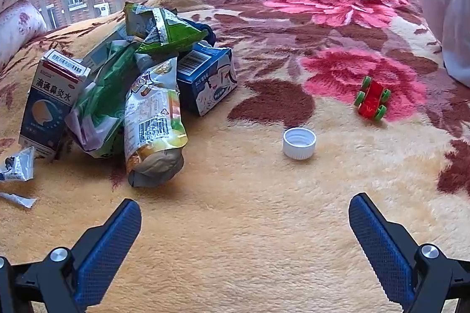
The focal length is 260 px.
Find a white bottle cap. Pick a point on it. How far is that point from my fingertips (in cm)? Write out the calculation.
Where the fingertips would meet: at (247, 200), depth ≈ 12.9 cm
White bottle cap: at (299, 143), depth ≈ 23.9 cm
Ahead = object depth - fingertip depth = 23.9 - 12.9 = 11.0 cm
Right of the fingertips ≈ 5.0 cm
Down from the fingertips ≈ -2.2 cm
Distance = √(ahead² + right² + down²) = √(11.0² + 5.0² + (-2.2)²) = 12.3 cm
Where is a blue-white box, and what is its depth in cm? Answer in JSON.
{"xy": [207, 80], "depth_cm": 27.5}
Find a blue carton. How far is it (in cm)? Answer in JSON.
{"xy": [50, 102], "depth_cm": 19.9}
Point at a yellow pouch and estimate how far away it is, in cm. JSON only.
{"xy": [154, 126], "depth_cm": 19.8}
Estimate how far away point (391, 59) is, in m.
0.39
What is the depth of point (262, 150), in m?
0.26
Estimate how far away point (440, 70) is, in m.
0.37
